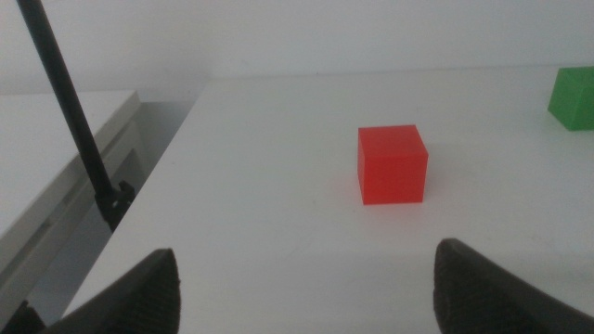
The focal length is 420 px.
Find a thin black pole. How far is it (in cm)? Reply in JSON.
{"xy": [69, 121], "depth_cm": 43.1}
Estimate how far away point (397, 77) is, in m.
0.616
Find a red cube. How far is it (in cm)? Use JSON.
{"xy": [393, 164], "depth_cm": 33.9}
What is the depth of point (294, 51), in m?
0.611
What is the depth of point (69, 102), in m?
0.425
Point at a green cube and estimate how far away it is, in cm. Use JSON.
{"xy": [574, 96], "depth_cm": 44.1}
